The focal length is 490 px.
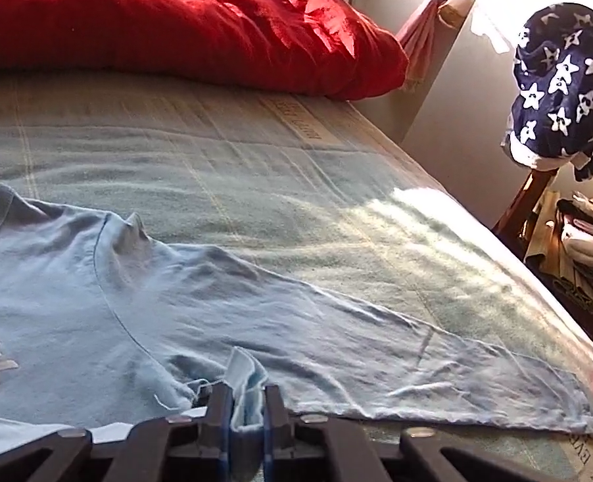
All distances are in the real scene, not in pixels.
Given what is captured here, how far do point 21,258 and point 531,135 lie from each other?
3.320 ft

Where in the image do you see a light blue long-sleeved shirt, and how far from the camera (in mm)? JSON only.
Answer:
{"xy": [55, 312], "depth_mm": 274}

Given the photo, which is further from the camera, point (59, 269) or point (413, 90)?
point (413, 90)

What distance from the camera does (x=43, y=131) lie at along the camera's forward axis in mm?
446

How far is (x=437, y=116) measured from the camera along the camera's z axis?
1873 millimetres

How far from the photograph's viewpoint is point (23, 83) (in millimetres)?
512

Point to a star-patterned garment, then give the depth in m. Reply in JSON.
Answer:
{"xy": [568, 87], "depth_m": 0.895}

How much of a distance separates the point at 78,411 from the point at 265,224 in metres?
0.27

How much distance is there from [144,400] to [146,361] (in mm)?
25

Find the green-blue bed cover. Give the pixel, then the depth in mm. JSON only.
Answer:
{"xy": [187, 153], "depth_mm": 512}

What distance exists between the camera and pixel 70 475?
7.2cm

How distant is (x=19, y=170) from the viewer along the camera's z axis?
382 mm

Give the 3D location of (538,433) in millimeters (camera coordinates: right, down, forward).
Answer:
(222, 165, 377)

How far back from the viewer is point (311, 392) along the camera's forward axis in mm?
305

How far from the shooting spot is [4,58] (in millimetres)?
493

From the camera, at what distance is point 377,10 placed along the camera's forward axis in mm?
2186

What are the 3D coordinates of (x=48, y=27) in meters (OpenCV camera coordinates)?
(-0.293, -0.269, 0.504)

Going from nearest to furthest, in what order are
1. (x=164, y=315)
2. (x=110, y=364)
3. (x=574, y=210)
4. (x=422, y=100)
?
(x=110, y=364) < (x=164, y=315) < (x=574, y=210) < (x=422, y=100)

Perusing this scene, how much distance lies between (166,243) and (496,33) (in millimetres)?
1719

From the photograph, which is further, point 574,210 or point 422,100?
point 422,100
